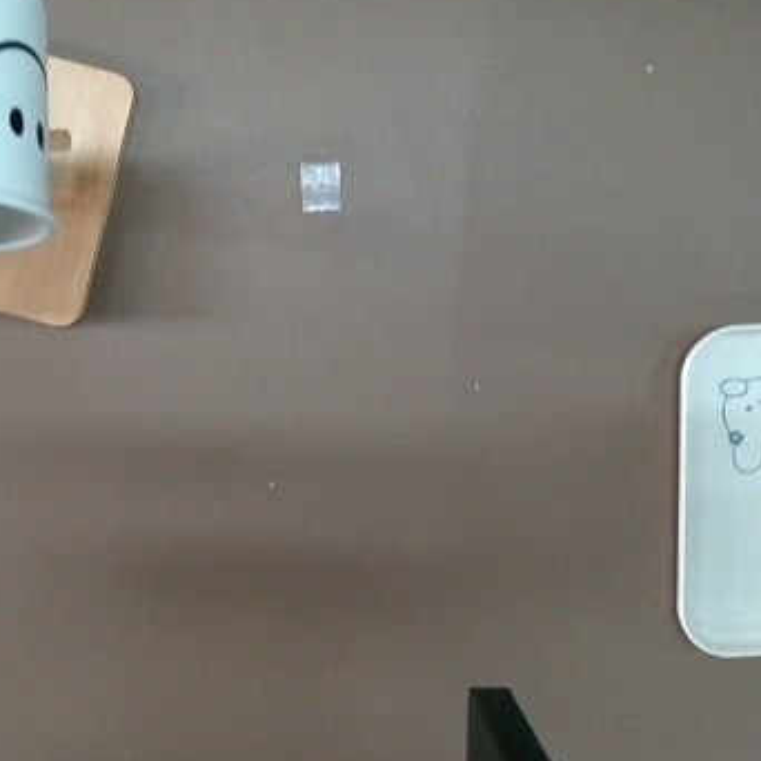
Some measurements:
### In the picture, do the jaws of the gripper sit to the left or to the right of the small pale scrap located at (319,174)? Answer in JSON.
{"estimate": "left"}

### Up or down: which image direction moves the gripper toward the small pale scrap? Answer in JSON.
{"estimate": "up"}

